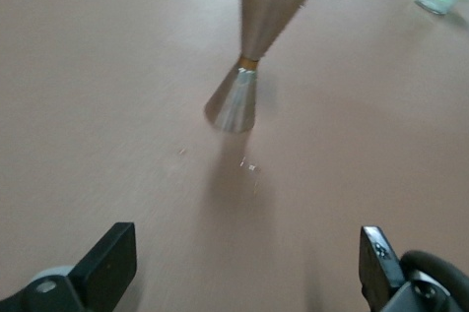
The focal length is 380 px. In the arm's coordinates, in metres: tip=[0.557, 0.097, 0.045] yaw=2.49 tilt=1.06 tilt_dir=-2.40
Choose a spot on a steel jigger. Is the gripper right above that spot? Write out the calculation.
Steel jigger: pixel (253, 43)
Spot straight below the gripper: (223, 298)
Gap right in the image ≈ -0.008 m (measured parallel to the ground, though from here the point appears right of the landing spot)
Gap up in the image ≈ 0.132 m
Image right, in the arm's axes = (cos(yaw), sin(yaw)) = (cos(2.49), sin(2.49)) = (-0.795, 0.606)
Image up, in the arm's axes = (-sin(yaw), cos(yaw)) = (-0.606, -0.795)
Move = gap right × image right + gap up × image up = -0.008 × (-0.795, 0.606) + 0.132 × (-0.606, -0.795) = (-0.074, -0.110) m
New position = tip + move = (0.557, 0.097) + (-0.074, -0.110) = (0.483, -0.013) m
Length of the move = √((-0.074)² + (-0.110)²) = 0.133 m
Lined up (within 0.02 m)? 0.133 ≥ 0.02, so no
